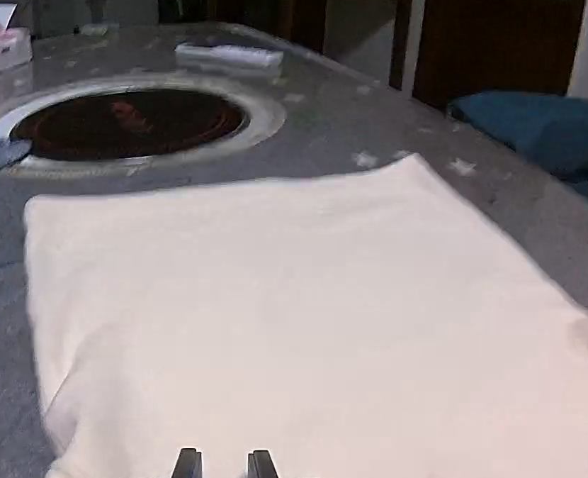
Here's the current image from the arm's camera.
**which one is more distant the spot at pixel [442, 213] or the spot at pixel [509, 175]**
the spot at pixel [509, 175]

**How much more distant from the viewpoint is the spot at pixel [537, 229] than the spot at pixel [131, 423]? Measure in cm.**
19.8 centimetres

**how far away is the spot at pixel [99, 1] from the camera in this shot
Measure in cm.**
403.9 centimetres

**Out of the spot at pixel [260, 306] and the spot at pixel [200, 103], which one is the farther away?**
the spot at pixel [200, 103]

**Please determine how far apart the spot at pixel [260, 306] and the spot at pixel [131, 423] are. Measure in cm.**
8.9 centimetres

